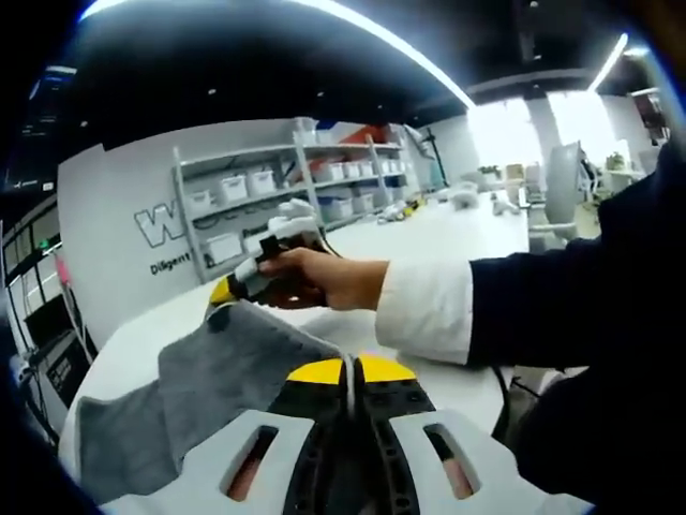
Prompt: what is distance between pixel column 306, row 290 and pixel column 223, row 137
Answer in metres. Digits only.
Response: 3.24

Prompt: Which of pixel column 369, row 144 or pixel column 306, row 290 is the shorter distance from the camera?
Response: pixel column 306, row 290

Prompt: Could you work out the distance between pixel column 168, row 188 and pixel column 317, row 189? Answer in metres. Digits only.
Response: 2.37

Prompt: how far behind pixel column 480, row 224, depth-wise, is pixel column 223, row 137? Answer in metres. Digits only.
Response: 1.86

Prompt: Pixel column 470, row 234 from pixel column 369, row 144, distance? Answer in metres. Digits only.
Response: 3.58

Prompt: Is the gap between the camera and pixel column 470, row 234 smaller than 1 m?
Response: Yes

